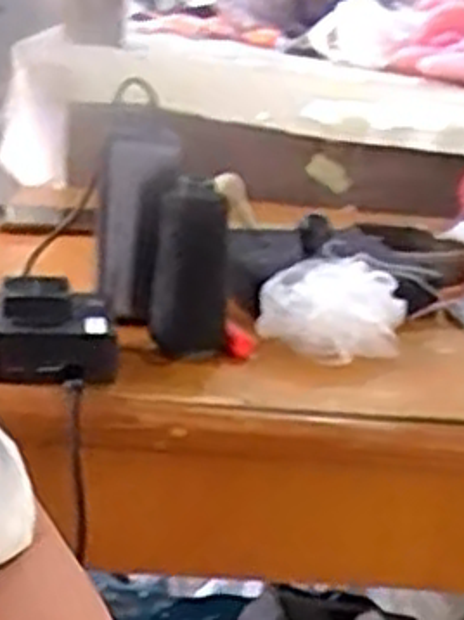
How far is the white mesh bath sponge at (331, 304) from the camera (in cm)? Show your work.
Opposite edges: (260, 311), (407, 311)
Actual span ≈ 10.1 cm
Apparent span = 407 - 260 = 147 px
Focal length ≈ 1080 px
Depth = focal length × actual span / apparent span = 1080 × 10.1 / 147 = 74.2 cm
